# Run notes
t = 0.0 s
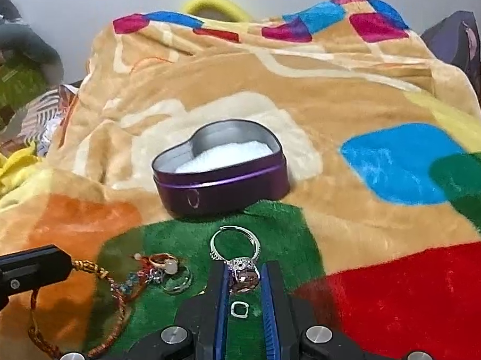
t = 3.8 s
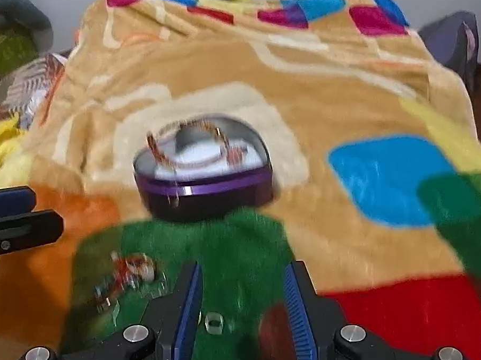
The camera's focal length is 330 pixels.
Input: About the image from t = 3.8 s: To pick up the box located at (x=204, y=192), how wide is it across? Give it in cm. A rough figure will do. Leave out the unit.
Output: 10
